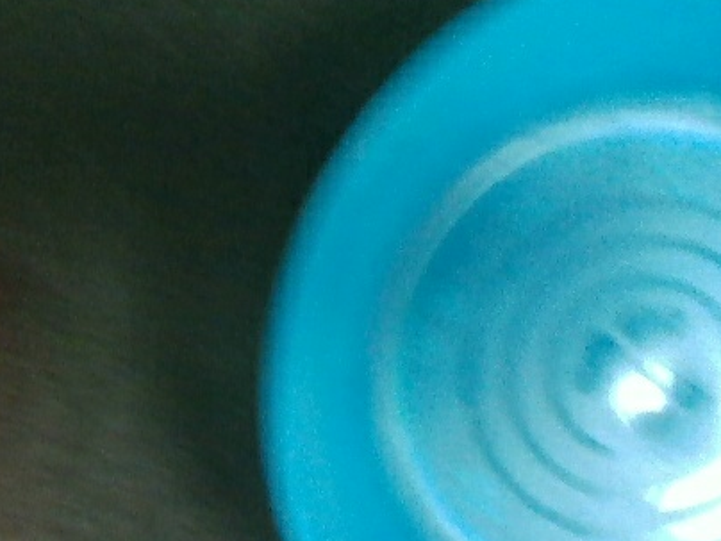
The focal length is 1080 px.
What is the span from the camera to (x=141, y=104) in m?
0.183

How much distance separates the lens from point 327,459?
0.518ft

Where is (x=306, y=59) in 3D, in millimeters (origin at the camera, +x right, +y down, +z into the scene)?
(-9, -36, 184)

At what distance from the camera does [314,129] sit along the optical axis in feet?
0.604

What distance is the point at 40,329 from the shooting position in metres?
0.181

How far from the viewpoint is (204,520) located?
181mm

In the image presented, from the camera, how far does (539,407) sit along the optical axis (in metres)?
0.182

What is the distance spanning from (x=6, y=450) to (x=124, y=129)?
5.8 cm

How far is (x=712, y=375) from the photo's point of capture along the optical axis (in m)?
0.184

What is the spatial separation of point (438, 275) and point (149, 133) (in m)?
0.054

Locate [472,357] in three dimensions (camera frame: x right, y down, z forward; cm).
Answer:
(1.9, 1.5, 18.2)

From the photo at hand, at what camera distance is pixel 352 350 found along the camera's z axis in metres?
0.174

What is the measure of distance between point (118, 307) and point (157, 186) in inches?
0.85

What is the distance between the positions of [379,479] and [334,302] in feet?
0.114

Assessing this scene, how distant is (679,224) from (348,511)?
0.073m

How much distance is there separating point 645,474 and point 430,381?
0.038 metres

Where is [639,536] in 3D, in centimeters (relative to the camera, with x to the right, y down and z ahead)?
(4.6, 4.4, 18.2)

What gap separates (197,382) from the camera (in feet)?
0.595
